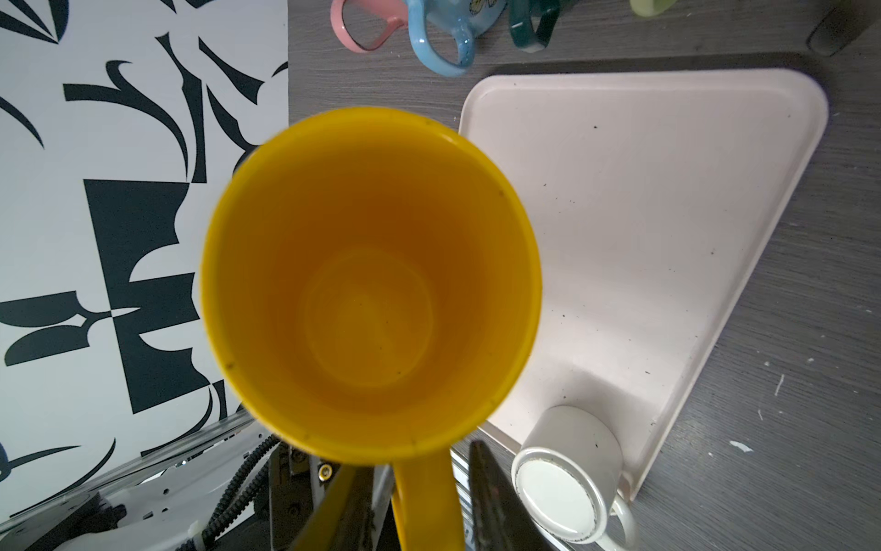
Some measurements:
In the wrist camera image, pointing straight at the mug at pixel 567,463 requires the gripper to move down.
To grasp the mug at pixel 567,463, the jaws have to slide right.
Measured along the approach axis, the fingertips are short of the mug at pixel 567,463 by 10.6 cm.
